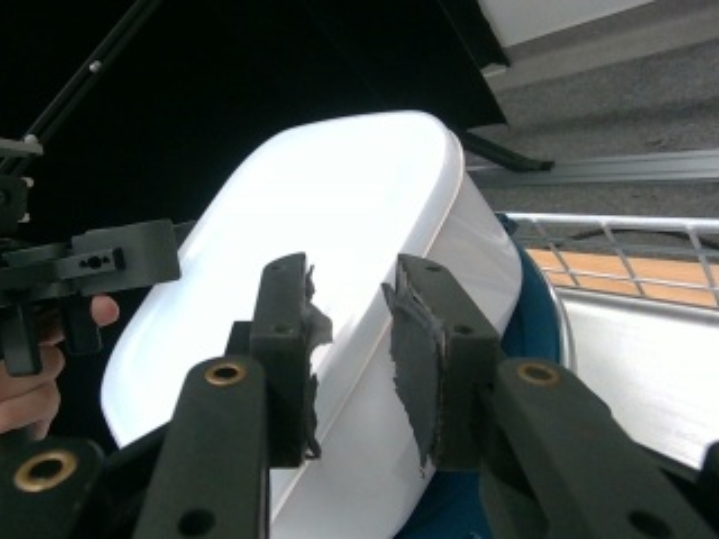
Looking at this photo, what's the depth of point column 207, row 79? -> 1124 mm.
Please tell me the depth of point column 201, row 167 as seen from the camera. -> 1154 mm.
How far is point column 331, row 41 from me, looking through this camera? -> About 1318 mm from the camera.
Of point column 167, row 205 and point column 237, row 510, which sits deeper in the scene? -> That would be point column 167, row 205.
If you stretched a string from point column 201, row 167 straight to point column 46, row 50, how long would it be? -> I'd say 391 mm.
Between point column 46, row 50 and point column 443, row 37, what's closest to the camera? -> Point column 46, row 50, it seems.
For the log: distance between point column 237, row 510 and point column 443, row 37? -> About 1338 mm, straight-line.
